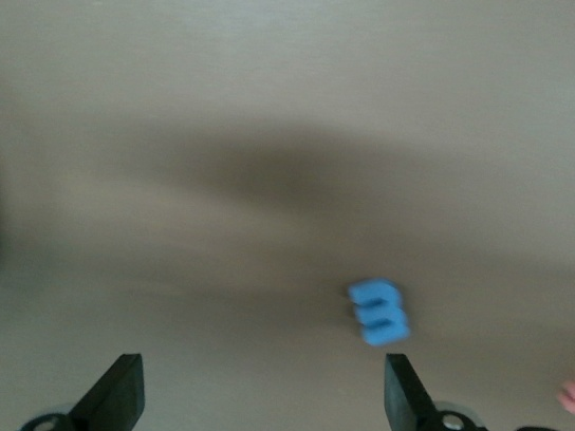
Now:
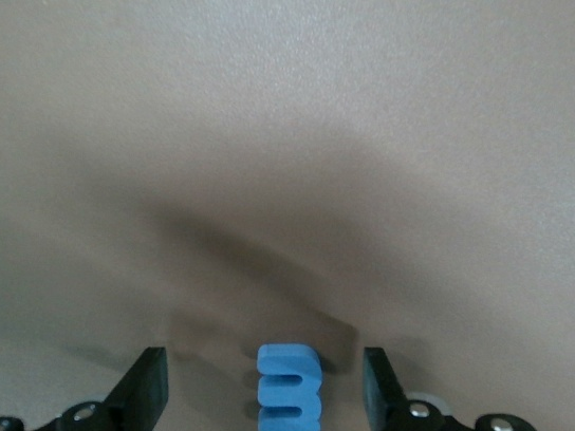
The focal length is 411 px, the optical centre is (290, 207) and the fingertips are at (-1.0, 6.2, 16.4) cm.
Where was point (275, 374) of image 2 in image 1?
[367, 303]
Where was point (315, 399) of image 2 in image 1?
[400, 312]
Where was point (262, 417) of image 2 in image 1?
[364, 331]
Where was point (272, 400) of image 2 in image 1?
[370, 320]
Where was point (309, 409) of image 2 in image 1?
[397, 320]
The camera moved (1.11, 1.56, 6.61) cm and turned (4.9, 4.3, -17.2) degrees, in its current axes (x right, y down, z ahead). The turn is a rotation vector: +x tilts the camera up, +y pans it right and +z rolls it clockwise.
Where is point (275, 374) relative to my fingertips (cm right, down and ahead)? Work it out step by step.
Match in image 1: (367, 303)
Lens distortion: small
Without the rotation = (367, 303) rotated by (-4.9, -4.3, 17.2) degrees = (300, 354)
Disparity in x = 300 - 275 = 25 px
Pixels from centre = 300 - 290 = 10 px
Depth = (focal length * move right - pixels from centre * move ahead) / disparity = (411 * 1.11 - 10 * 6.61) / 25 = (456.21 - 66.1) / 25 = 390.11 / 25 = 15.6 cm
Right of the camera = (x - centre x) * depth / focal length = (275 - 290) * 15.6 / 411 = -0.6 cm
Down from the camera = (y - centre y) * depth / focal length = (374 - 207) * 15.6 / 411 = 6.3 cm
From the fingertips = (right, down, depth) - fingertips = (-0.6, 6.3, 15.6) - (-1.0, 6.2, 16.4) = (0.4, 0.1, -0.8) cm
Would the fingertips close on that exact spot? yes
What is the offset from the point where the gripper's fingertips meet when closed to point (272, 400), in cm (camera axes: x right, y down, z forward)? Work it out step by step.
Match in image 1: (370, 320)
Lens distortion: small
Without the rotation = (370, 320) rotated by (-4.9, -4.3, 17.2) degrees = (298, 372)
Disparity in y = 372 - 400 = -28 px
Pixels from centre = 372 - 207 = 165 px
Depth = (focal length * move down - pixels from centre * move ahead) / disparity = (411 * 1.56 - 165 * 6.61) / (-28) = (641.16 - 1090.65) / (-28) = -449.49 / (-28) = 16.1 cm
Right of the camera = (x - centre x) * depth / focal length = (272 - 290) * 16.1 / 411 = -0.7 cm
Down from the camera = (y - centre y) * depth / focal length = (400 - 207) * 16.1 / 411 = 7.6 cm
From the fingertips = (right, down, depth) - fingertips = (-0.7, 7.6, 16.1) - (-1.0, 6.2, 16.4) = (0.3, 1.4, -0.3) cm
Would the fingertips close on that exact spot? maybe
